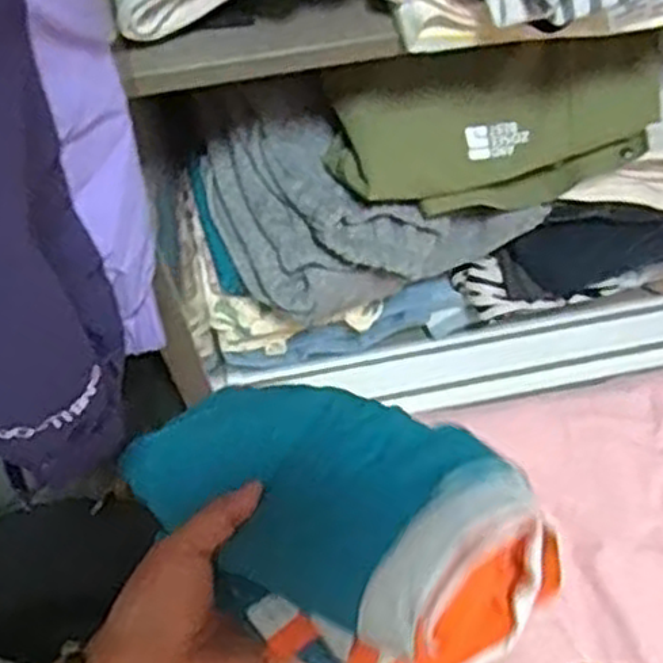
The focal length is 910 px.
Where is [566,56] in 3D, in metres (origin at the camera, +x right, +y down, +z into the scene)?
(0.174, -0.204, 0.682)

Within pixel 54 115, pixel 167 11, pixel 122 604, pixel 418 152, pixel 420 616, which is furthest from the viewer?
pixel 418 152

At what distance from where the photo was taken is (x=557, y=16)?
51.8 centimetres

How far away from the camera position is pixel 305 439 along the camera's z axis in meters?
0.47

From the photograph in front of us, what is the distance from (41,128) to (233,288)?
52.2cm

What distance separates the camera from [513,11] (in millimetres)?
515

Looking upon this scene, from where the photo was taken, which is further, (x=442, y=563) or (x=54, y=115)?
(x=442, y=563)

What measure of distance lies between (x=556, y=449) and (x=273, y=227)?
34.5 cm

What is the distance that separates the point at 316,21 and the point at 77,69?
0.30 metres

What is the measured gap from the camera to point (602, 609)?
78.4 centimetres

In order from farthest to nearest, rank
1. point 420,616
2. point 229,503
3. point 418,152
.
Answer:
point 418,152
point 229,503
point 420,616

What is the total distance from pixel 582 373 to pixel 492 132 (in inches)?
12.08

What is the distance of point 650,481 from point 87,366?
2.142 feet

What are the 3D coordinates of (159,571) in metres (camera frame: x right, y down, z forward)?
(-0.074, 0.104, 0.391)

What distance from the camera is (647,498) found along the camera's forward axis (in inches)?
32.46

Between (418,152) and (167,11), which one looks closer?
(167,11)

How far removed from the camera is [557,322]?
35.86 inches

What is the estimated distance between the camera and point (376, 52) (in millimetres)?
566

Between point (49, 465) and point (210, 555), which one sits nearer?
point (49, 465)

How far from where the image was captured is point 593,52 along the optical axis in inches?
27.01

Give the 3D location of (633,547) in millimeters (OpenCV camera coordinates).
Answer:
(270, 192, 799)

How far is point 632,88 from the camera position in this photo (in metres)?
0.70

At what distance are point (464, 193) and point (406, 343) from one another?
23.6cm
